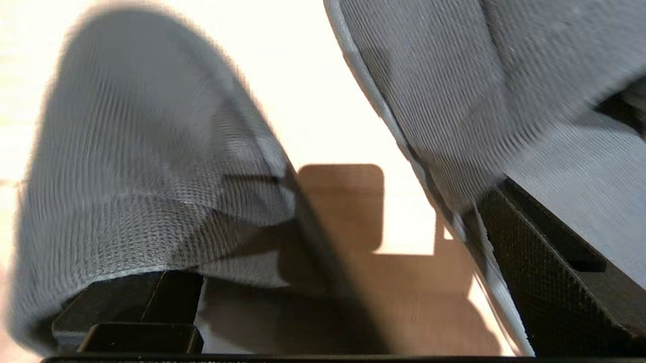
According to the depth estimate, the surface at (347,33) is 13.6 cm from the camera.
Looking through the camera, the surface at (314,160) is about 13.6 cm away.
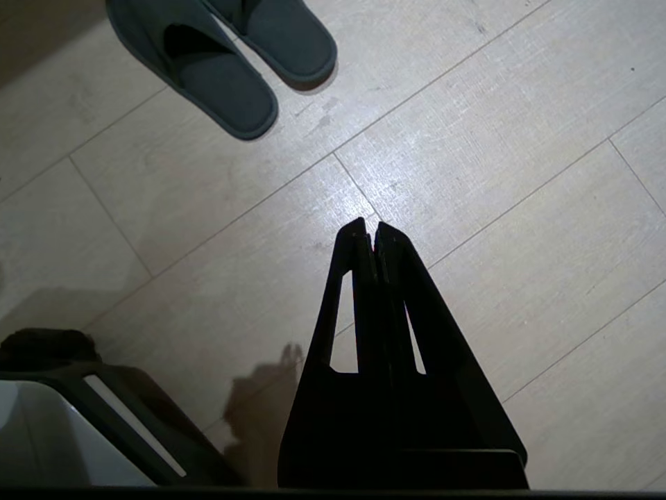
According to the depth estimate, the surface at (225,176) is 58.7 cm from the camera.
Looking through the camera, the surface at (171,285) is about 57.9 cm away.
